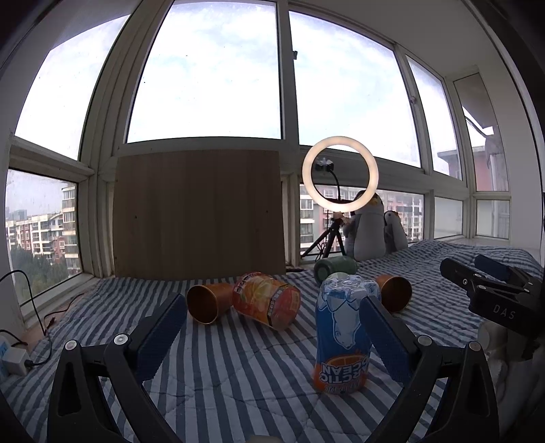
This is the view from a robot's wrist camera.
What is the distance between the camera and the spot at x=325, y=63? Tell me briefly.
755 mm.
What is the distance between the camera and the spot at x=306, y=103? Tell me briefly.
746 mm.
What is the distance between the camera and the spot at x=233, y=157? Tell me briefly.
622 mm.
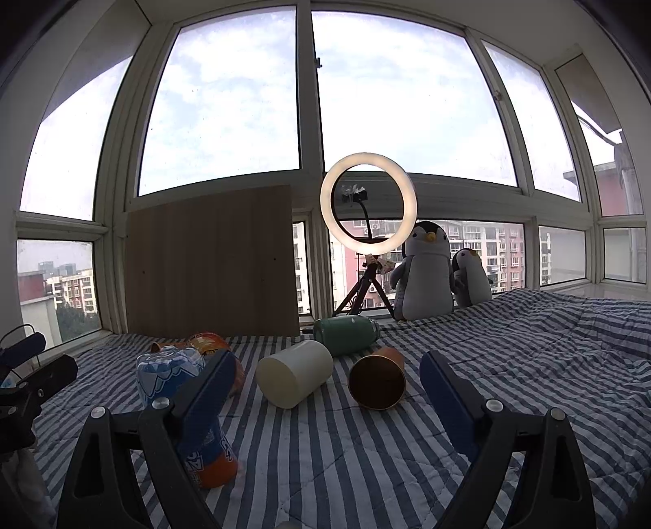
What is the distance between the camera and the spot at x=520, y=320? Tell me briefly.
469 mm.
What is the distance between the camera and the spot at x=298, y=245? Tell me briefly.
725 mm.
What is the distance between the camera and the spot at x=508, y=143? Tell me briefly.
762 mm.
